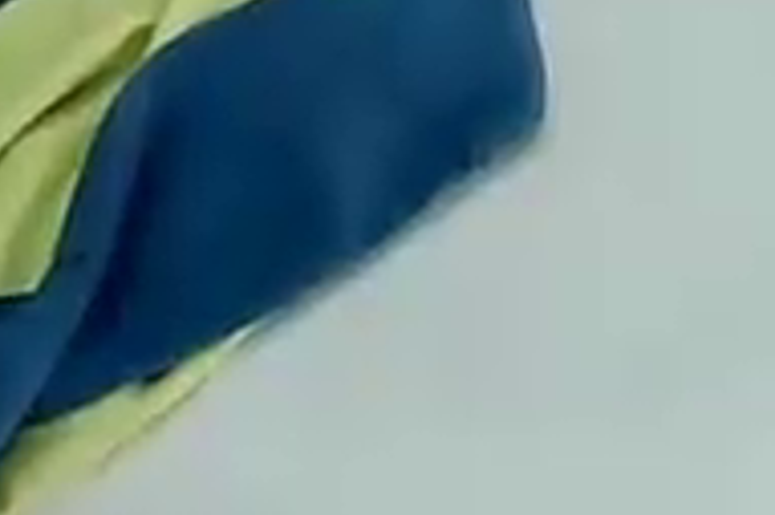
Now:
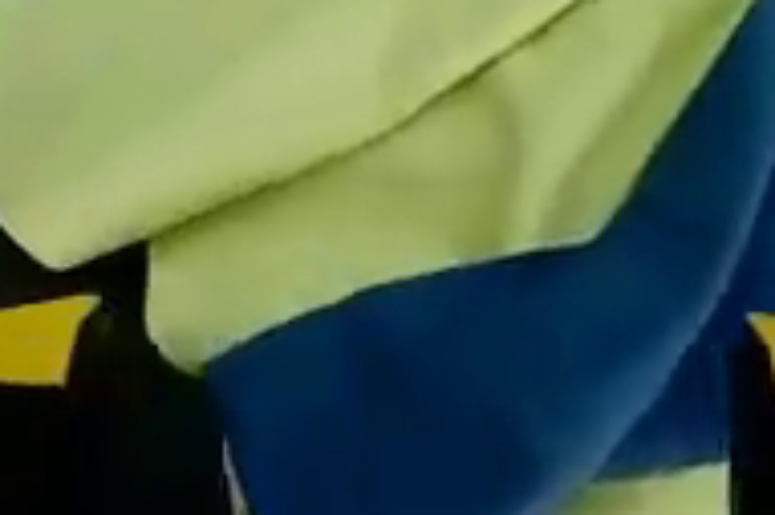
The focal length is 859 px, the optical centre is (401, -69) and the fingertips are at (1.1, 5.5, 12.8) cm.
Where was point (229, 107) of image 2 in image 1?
out of view
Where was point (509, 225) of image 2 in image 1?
out of view
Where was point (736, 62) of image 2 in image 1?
[97, 160]
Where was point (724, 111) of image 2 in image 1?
[93, 190]
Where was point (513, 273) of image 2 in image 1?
out of view
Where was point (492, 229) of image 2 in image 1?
out of view
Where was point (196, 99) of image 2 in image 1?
out of view
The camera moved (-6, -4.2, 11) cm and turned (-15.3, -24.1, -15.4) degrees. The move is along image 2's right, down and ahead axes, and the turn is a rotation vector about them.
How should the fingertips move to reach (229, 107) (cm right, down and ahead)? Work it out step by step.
In image 1: out of view, so can't triangulate
Depth ~ 18.8 cm
Right of the camera ~ -3.9 cm
Down from the camera ~ 4.0 cm
From the fingertips = (right, down, depth) - fingertips = (-3.9, 4.0, 18.8) - (1.1, 5.5, 12.8) = (-5.0, -1.5, 6.0) cm
Between the fingers? no
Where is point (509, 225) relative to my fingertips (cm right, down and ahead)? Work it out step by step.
In image 1: out of view, so can't triangulate
Depth ~ 16.5 cm
Right of the camera ~ 2.2 cm
Down from the camera ~ 5.9 cm
From the fingertips = (right, down, depth) - fingertips = (2.2, 5.9, 16.5) - (1.1, 5.5, 12.8) = (1.1, 0.4, 3.7) cm
Between the fingers? no
